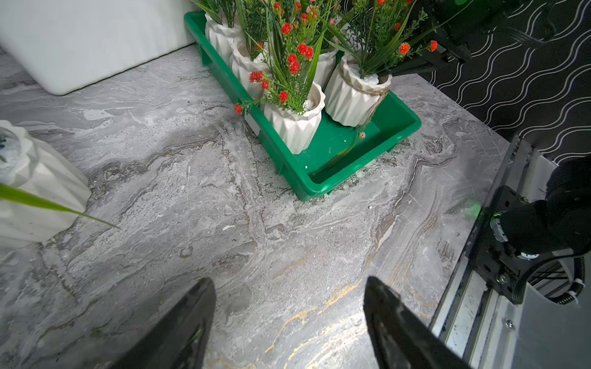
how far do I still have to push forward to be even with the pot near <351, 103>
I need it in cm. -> 27.9 centimeters
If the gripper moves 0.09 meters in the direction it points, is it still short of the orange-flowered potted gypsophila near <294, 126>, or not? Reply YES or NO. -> YES
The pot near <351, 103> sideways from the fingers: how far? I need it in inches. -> 3.8 inches right
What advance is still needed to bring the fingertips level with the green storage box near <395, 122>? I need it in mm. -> 305 millimeters
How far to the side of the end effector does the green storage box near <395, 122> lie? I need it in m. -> 0.184 meters right
